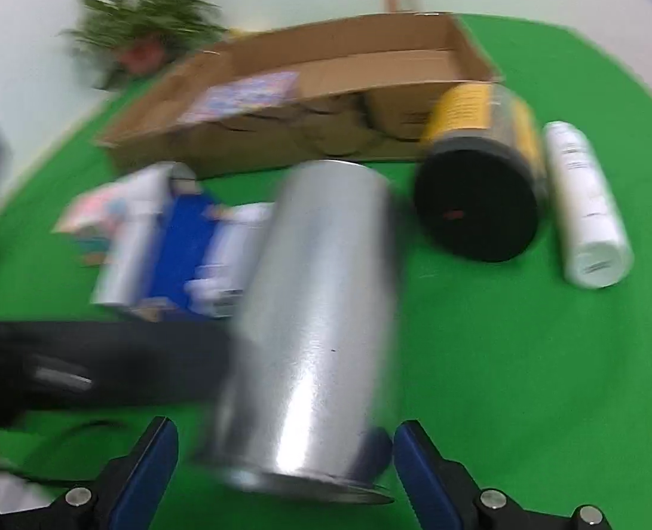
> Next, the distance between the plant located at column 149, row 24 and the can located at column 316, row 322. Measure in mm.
1086 mm
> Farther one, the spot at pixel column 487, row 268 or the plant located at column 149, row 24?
the plant located at column 149, row 24
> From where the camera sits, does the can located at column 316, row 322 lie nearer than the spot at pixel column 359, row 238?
yes
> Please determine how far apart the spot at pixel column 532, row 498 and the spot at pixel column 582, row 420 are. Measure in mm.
52 mm
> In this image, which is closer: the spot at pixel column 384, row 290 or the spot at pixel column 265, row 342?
the spot at pixel column 265, row 342
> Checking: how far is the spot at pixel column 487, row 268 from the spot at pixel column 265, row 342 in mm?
170 mm
